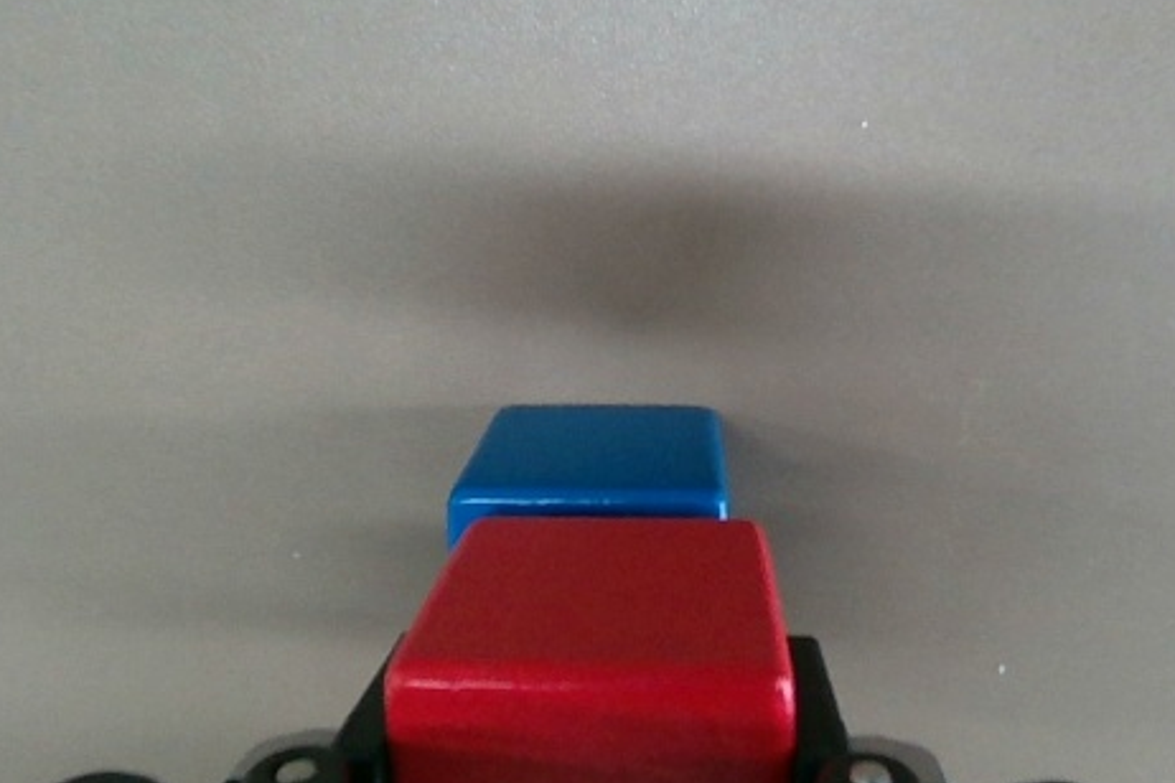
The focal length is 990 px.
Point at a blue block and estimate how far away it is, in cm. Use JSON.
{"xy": [591, 471], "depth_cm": 18.3}
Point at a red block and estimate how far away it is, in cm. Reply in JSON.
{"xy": [591, 710], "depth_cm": 12.4}
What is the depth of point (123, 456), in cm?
21.9
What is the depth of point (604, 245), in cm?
20.9
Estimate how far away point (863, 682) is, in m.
0.23
